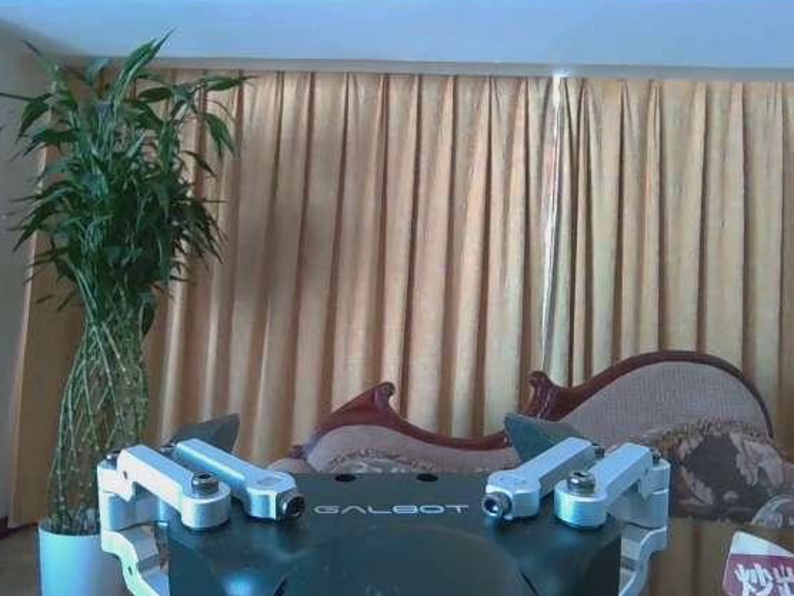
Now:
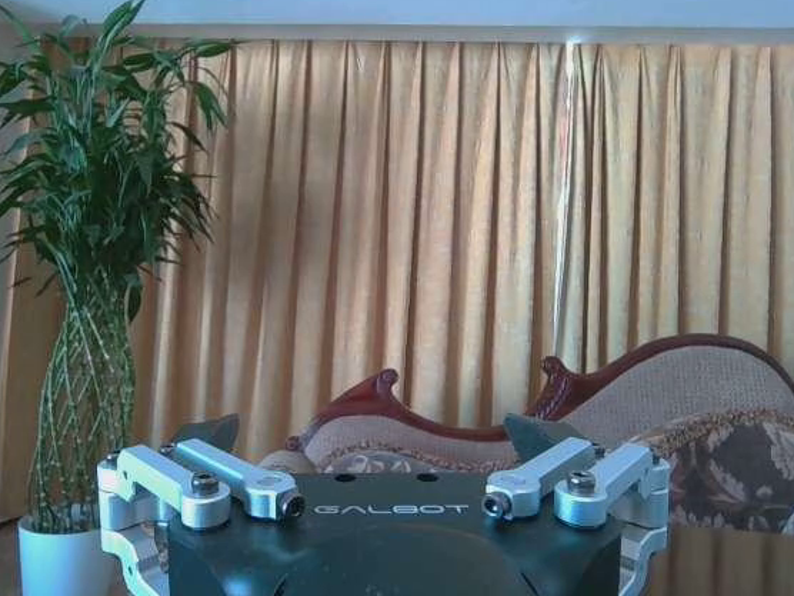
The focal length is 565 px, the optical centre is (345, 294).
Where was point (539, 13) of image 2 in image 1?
[526, 52]
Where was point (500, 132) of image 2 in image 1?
[491, 159]
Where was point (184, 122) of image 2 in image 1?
[194, 149]
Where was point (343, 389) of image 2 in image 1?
[343, 401]
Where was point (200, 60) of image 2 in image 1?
[210, 94]
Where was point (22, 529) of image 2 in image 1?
[42, 530]
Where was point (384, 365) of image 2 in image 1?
[382, 378]
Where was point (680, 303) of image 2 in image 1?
[660, 322]
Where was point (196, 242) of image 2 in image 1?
[205, 261]
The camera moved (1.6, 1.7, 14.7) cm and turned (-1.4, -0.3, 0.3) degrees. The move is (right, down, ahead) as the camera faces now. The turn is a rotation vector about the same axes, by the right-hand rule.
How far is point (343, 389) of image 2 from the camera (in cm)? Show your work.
Same point in image 1: (343, 401)
Lens distortion: small
Corrected for the turn = (343, 401) rotated by (1.4, 0.3, -0.3) degrees = (346, 387)
Parallax in x = 346 - 343 = 3 px, too small to triangulate
Depth by eye ≈ 251.9 cm
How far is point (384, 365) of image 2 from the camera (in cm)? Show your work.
Same point in image 1: (382, 378)
Lens distortion: small
Corrected for the turn = (382, 378) rotated by (1.4, 0.3, -0.3) degrees = (385, 364)
Parallax in x = 385 - 384 = 1 px, too small to triangulate
Depth by eye ≈ 252.2 cm
